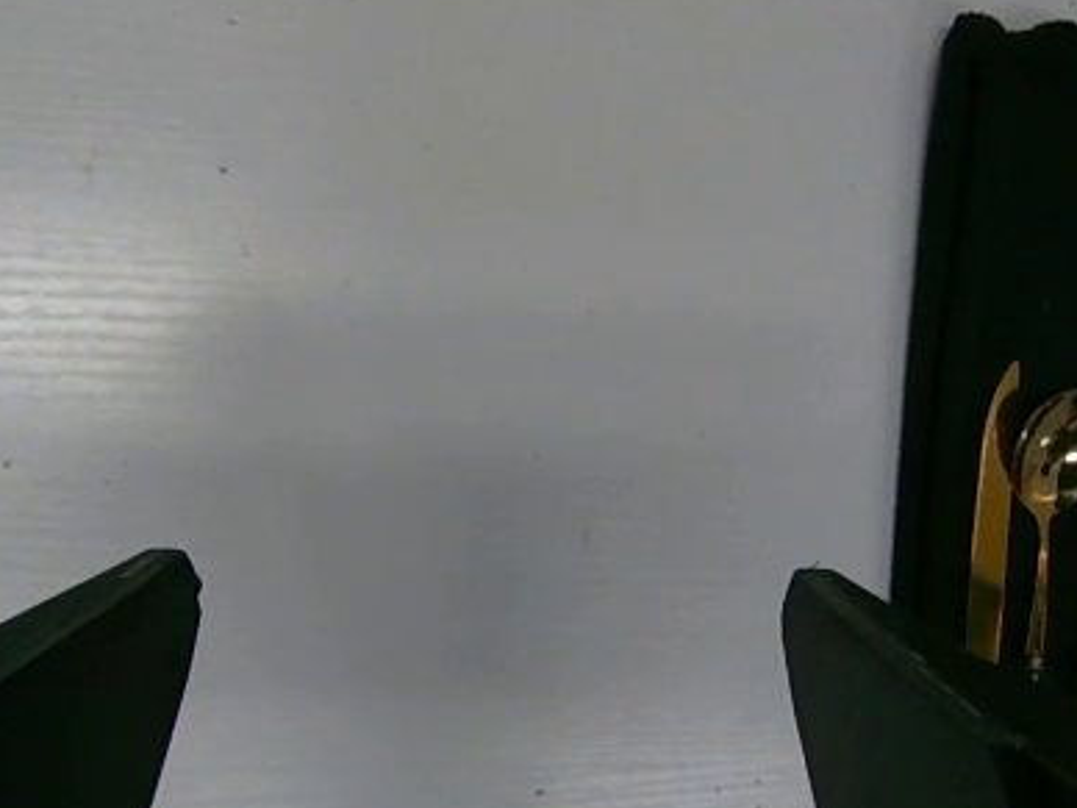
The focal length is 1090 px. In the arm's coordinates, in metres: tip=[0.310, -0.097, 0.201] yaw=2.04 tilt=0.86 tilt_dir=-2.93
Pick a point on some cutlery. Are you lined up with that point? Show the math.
Cutlery: pixel (1061, 451)
Where the gripper would land if it went straight down: (327, 475)
Error right in the image ≈ 0.252 m
Error up in the image ≈ 0.008 m
Image right, in the arm's axes = (cos(yaw), sin(yaw)) = (cos(2.04), sin(2.04)) = (-0.452, 0.892)
Image up, in the arm's axes = (-sin(yaw), cos(yaw)) = (-0.892, -0.452)
Move = error right × image right + error up × image up = 0.252 × (-0.452, 0.892) + 0.008 × (-0.892, -0.452) = (-0.121, 0.221) m
Goal = tip + move = (0.310, -0.097) + (-0.121, 0.221) = (0.189, 0.124) m
Length of the move = √((-0.121)² + 0.221²) = 0.252 m
Lined up (within 0.02 m)? 0.252 ≥ 0.02, so no
